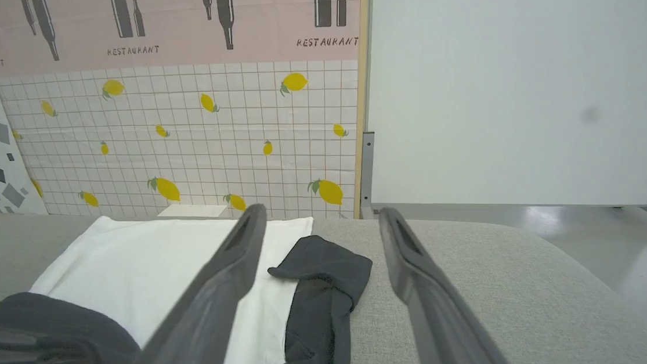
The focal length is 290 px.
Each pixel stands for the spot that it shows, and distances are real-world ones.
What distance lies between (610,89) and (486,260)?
3.573 feet

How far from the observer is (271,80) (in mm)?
879

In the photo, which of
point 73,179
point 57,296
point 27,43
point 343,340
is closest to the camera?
point 343,340

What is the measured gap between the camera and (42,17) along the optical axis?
2.750ft

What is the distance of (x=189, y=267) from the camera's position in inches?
13.78

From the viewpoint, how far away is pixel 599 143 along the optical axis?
1.06 metres

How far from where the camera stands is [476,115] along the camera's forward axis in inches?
41.45

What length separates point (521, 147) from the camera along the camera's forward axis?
1.08 meters

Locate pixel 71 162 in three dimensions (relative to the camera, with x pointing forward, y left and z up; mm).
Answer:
(1025, 958, 76)

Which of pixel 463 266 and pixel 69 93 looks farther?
pixel 69 93

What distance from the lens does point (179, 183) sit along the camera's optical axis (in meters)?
1.03

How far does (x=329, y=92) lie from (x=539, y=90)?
0.74 m

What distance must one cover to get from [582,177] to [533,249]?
1014 millimetres

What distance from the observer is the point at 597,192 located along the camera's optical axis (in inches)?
44.30

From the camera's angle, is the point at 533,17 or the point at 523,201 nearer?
the point at 533,17

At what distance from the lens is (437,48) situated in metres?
0.98

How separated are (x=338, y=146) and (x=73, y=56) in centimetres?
91.7

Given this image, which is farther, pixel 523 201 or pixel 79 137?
pixel 523 201

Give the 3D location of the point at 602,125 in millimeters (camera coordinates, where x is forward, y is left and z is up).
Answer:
(1035, -1005, 204)

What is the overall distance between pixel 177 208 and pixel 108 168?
30.9cm

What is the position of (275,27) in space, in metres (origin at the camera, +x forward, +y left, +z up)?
(0.826, 0.138, 0.446)

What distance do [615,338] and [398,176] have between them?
920 millimetres

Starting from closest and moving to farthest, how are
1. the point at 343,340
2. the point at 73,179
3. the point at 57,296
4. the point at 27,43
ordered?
the point at 343,340 → the point at 57,296 → the point at 27,43 → the point at 73,179
